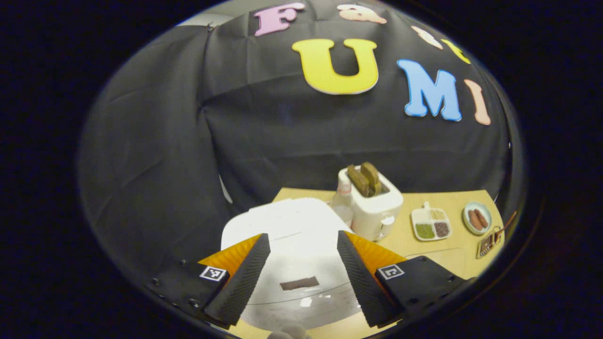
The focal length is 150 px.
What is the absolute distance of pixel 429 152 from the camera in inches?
20.49

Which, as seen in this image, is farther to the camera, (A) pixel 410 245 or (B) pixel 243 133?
(B) pixel 243 133

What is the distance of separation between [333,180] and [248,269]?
657mm

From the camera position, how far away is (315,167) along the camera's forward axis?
0.693 m

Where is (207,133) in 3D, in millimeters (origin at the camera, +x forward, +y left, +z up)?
(646, 487, 231)

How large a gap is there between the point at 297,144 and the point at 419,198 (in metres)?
0.628

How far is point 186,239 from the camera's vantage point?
0.522 metres

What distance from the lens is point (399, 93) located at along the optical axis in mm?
436

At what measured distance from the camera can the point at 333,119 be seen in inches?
22.26

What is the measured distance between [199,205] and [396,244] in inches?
34.15

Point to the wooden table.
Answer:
(452, 264)

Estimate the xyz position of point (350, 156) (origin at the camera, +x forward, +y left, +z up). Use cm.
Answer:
(63.3, -21.6, 8.1)

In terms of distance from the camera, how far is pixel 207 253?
2.031 ft

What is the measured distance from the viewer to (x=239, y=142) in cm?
68.8

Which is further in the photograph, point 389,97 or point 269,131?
point 269,131

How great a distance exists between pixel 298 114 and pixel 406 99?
18.60 inches

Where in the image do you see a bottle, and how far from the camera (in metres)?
(343, 197), 0.367 metres

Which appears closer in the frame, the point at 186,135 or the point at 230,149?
the point at 186,135

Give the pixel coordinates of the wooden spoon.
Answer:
[506, 224]

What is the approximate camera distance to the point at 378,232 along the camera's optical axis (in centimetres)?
36.1
